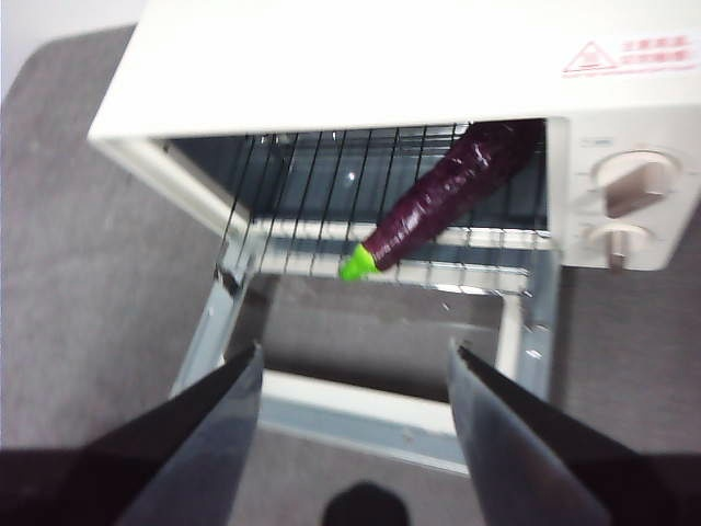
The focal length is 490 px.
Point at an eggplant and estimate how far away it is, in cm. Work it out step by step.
Location: (447, 197)
Endpoints: (418, 179), (457, 218)
Apparent size = √((457 − 418)² + (218 − 179)²) = 55 px
Physical size ≈ 3.7 cm
Distance = focal length × physical size / apparent size = 490 × 3.7 / 55 = 33.0 cm
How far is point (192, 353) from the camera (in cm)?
42.9
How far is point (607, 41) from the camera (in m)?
0.220
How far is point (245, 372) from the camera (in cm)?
11.1
